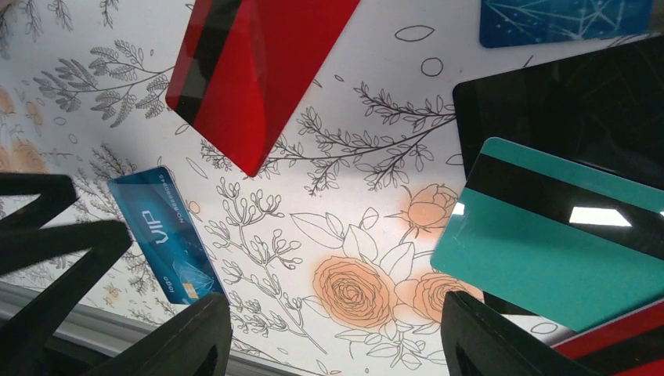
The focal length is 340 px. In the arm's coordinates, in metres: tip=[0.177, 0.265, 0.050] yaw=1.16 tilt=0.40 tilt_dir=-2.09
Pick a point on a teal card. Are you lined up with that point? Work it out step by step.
Teal card: at (556, 258)
Where the gripper would land: (384, 236)
Gap right in the image ~ 0.057 m
Gap up in the image ~ 0.004 m
Image right, in the arm's axes = (cos(yaw), sin(yaw)) = (cos(1.16), sin(1.16)) = (0.399, 0.917)
Image up, in the arm's axes = (-sin(yaw), cos(yaw)) = (-0.917, 0.399)
Move = gap right * image right + gap up * image up = 0.057 * (0.399, 0.917) + 0.004 * (-0.917, 0.399) = (0.019, 0.054) m
Goal = tip + move = (0.177, 0.265) + (0.019, 0.054) = (0.196, 0.319) m
Length of the move = sqrt(0.019**2 + 0.054**2) = 0.057 m
Lined up (within 0.02 m)? 0.057 >= 0.02, so no
